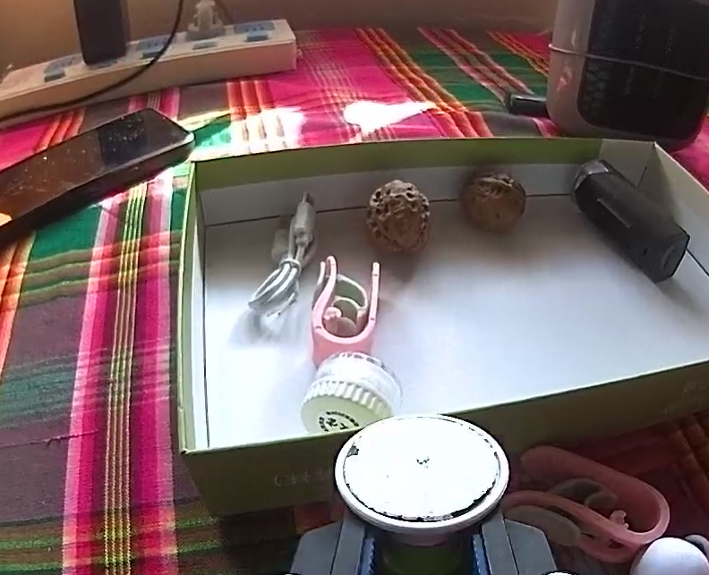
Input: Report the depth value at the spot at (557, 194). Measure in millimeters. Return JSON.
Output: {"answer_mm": 272}
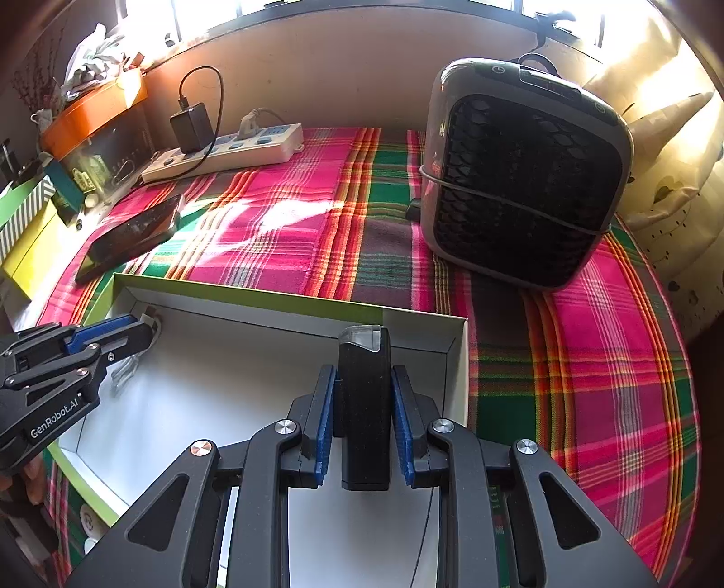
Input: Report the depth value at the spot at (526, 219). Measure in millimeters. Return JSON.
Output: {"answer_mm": 123}
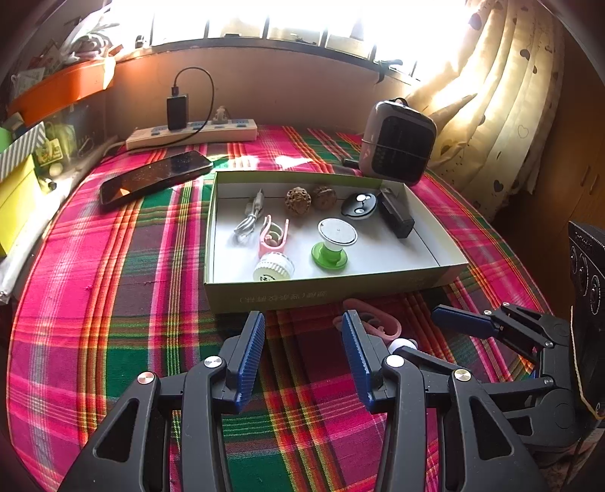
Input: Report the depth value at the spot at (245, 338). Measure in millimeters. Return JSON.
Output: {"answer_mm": 93}
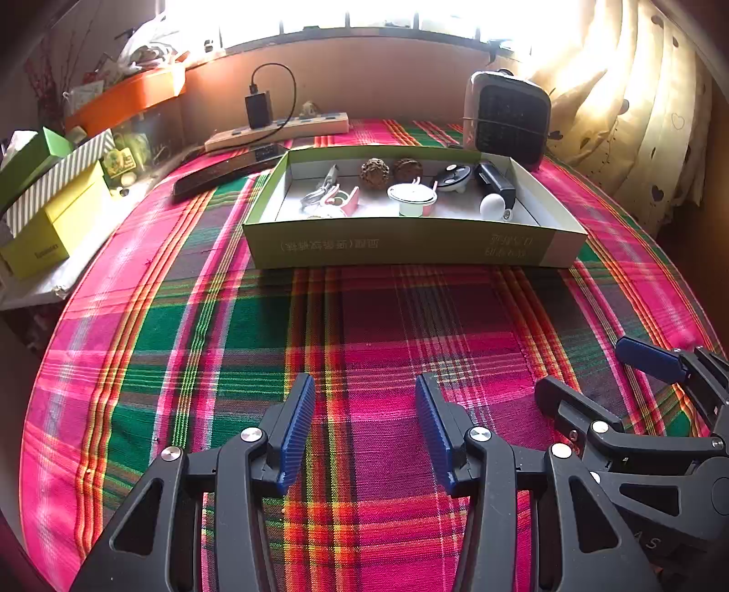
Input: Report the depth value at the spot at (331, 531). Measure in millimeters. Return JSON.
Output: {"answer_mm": 85}
